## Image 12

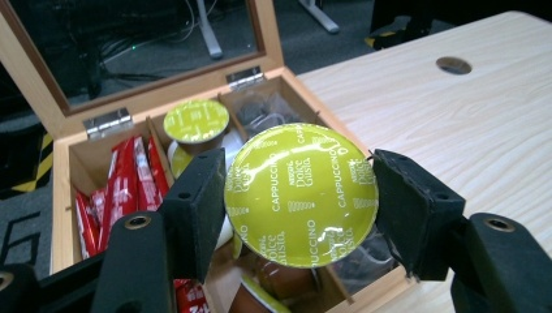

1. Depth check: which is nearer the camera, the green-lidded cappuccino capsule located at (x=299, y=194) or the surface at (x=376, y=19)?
The green-lidded cappuccino capsule located at (x=299, y=194)
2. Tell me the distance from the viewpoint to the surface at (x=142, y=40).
175.3 cm
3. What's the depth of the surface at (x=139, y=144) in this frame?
25.1 cm
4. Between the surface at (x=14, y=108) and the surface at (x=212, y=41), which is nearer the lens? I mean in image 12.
The surface at (x=14, y=108)
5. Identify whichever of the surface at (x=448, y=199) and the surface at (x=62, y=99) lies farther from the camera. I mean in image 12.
The surface at (x=62, y=99)
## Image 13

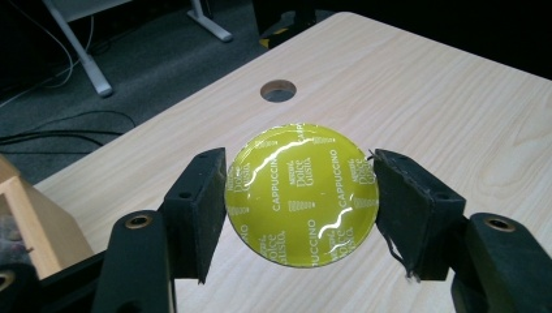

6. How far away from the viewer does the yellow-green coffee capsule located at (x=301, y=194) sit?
8.2 cm
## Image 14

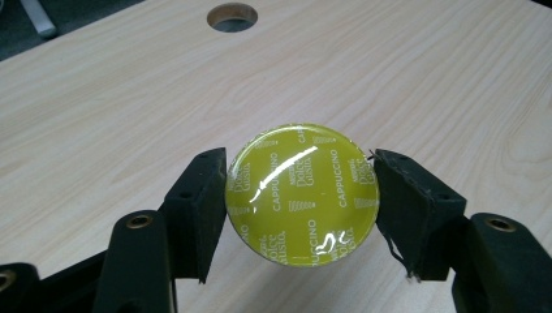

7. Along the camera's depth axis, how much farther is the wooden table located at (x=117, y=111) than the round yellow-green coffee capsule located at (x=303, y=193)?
13.0 cm
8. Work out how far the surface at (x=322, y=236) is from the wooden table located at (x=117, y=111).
19.6 cm
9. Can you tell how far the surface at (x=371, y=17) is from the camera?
28.0 cm
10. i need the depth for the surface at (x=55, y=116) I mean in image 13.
143.9 cm
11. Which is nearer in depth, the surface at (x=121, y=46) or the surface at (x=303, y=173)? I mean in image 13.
The surface at (x=303, y=173)
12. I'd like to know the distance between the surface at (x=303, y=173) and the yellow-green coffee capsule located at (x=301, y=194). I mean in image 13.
0.7 cm
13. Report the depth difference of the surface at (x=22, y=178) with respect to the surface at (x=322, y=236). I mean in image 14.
10.5 cm
